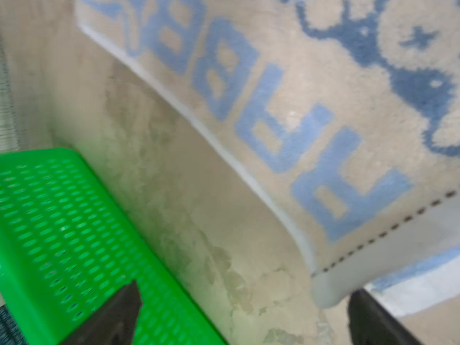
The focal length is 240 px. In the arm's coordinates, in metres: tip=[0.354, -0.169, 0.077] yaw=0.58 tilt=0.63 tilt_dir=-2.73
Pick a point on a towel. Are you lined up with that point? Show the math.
Towel: pixel (387, 86)
Where the gripper would land if it went straight down: (302, 223)
Error right in the image ≈ 0.032 m
Error up in the image ≈ 0.074 m
Image right, in the arm's axes = (cos(yaw), sin(yaw)) = (cos(0.58), sin(0.58)) = (0.836, 0.548)
Image up, in the arm's axes = (-sin(yaw), cos(yaw)) = (-0.548, 0.836)
Move = error right * image right + error up * image up = 0.032 * (0.836, 0.548) + 0.074 * (-0.548, 0.836) = (-0.014, 0.079) m
Goal = tip + move = (0.354, -0.169) + (-0.014, 0.079) = (0.340, -0.090) m
Distance to move = sqrt((-0.014)^2 + 0.079^2) = 0.080 m
Lined up (within 0.02 m)? 0.080 >= 0.02, so no
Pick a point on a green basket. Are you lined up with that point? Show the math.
Green basket: pixel (62, 248)
Where the gripper would land if it went straight down: (302, 223)
Error right in the image ≈ -0.182 m
Error up in the image ≈ -0.055 m
Image right, in the arm's axes = (cos(yaw), sin(yaw)) = (cos(0.58), sin(0.58)) = (0.836, 0.548)
Image up, in the arm's axes = (-sin(yaw), cos(yaw)) = (-0.548, 0.836)
Move = error right * image right + error up * image up = -0.182 * (0.836, 0.548) + (-0.055) * (-0.548, 0.836) = (-0.122, -0.146) m
Goal = tip + move = (0.354, -0.169) + (-0.122, -0.146) = (0.232, -0.315) m
Distance to move = sqrt((-0.122)^2 + (-0.146)^2) = 0.190 m
Lined up (within 0.02 m)? 0.190 >= 0.02, so no
